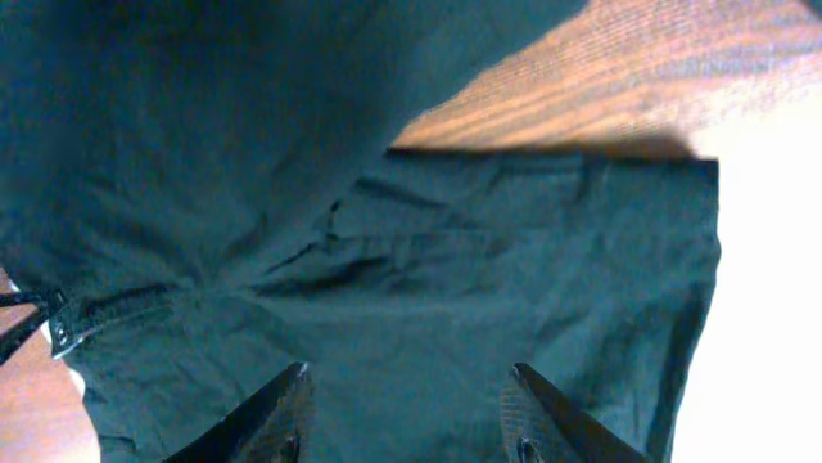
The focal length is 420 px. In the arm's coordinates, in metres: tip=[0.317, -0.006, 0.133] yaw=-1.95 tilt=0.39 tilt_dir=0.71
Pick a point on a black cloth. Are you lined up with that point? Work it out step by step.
Black cloth: pixel (506, 288)
Going straight down, the gripper lands at: (499, 234)
Offset right in the picture ≈ 0.006 m
Offset up in the picture ≈ -0.030 m
Picture right, in the arm's axes = (cos(yaw), sin(yaw)) = (cos(-1.95), sin(-1.95)) = (-0.370, -0.929)
Picture up, in the arm's axes = (-sin(yaw), cos(yaw)) = (0.929, -0.370)
Move = offset right × picture right + offset up × picture up = 0.006 × (-0.370, -0.929) + (-0.030) × (0.929, -0.370) = (-0.030, 0.006) m
Target = tip + move = (0.317, -0.006) + (-0.030, 0.006) = (0.287, 0.000) m
Distance to move = √((-0.030)² + 0.006²) = 0.031 m
Lined up (within 0.02 m)? 0.031 ≥ 0.02, so no
